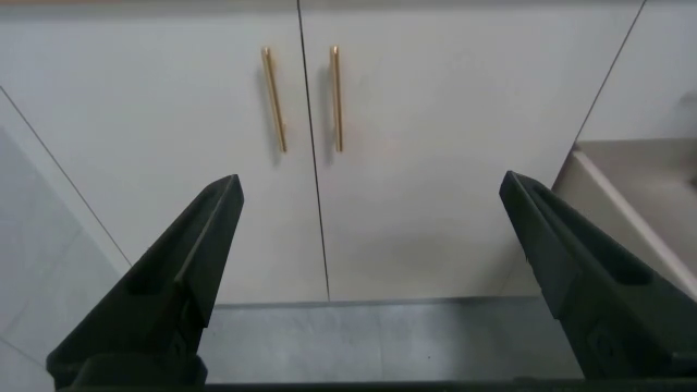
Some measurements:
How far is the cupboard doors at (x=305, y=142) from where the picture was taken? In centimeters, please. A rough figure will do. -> about 54 cm
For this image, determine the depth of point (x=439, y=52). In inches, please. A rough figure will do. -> about 18 in
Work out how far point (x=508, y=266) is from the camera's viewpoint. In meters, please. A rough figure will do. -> about 0.79 m
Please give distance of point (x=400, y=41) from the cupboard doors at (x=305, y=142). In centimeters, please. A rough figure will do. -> about 20 cm
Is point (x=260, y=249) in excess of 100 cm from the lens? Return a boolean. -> false
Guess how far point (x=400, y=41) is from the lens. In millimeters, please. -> about 439 mm
